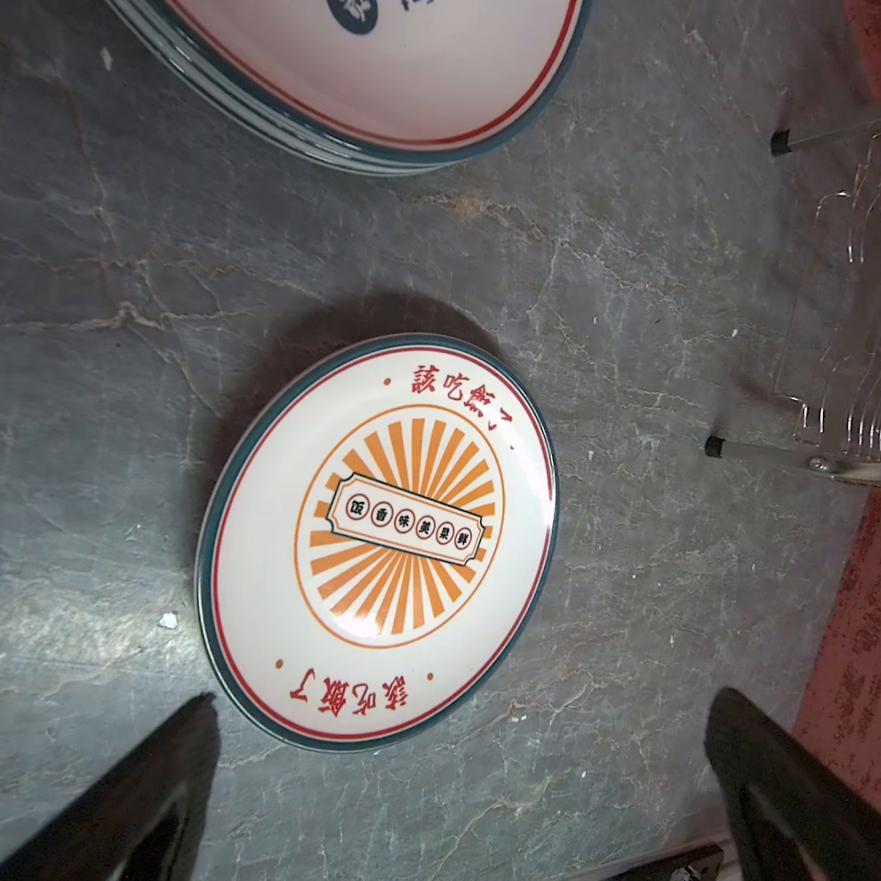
Input: Can you confirm the plate at pixel (378, 534) lies to the right of the end effector? True or false?
Output: false
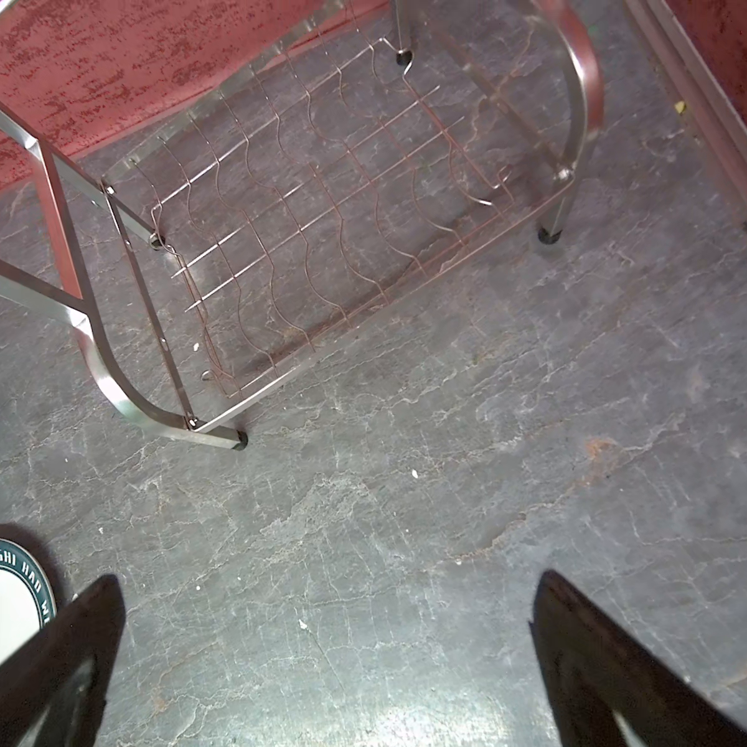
Input: Can you confirm the dish rack at pixel (363, 157) lies to the right of the end effector? True or false?
Output: true
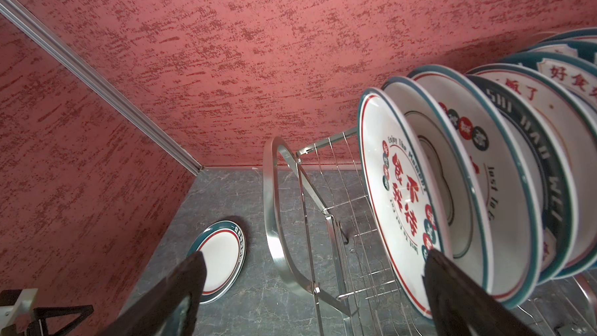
Input: Can you confirm the top plate at pixel (404, 195) lies to the right of the end effector? True or false?
Output: true
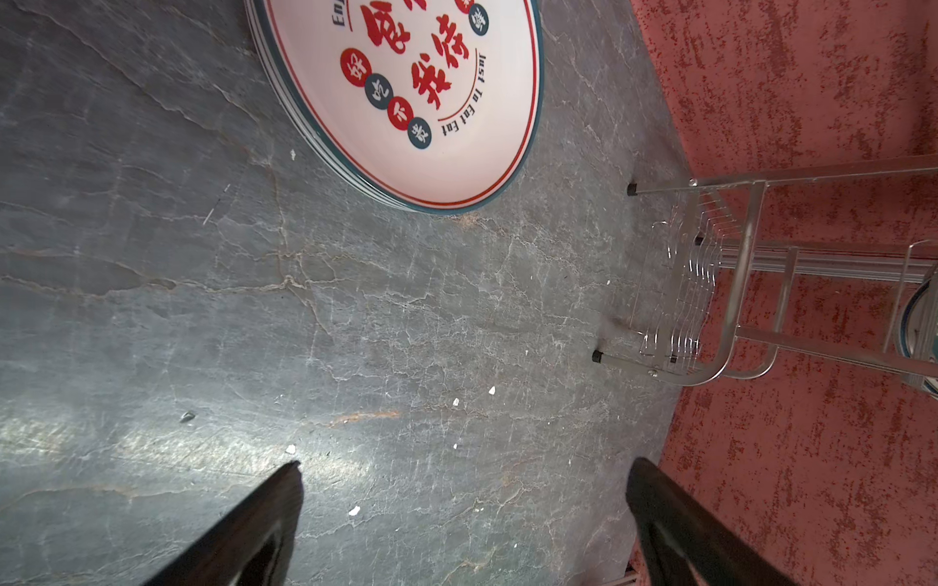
Input: Can you confirm the plate at pixel (405, 84) lies to the right of the end effector? True or false?
Output: false
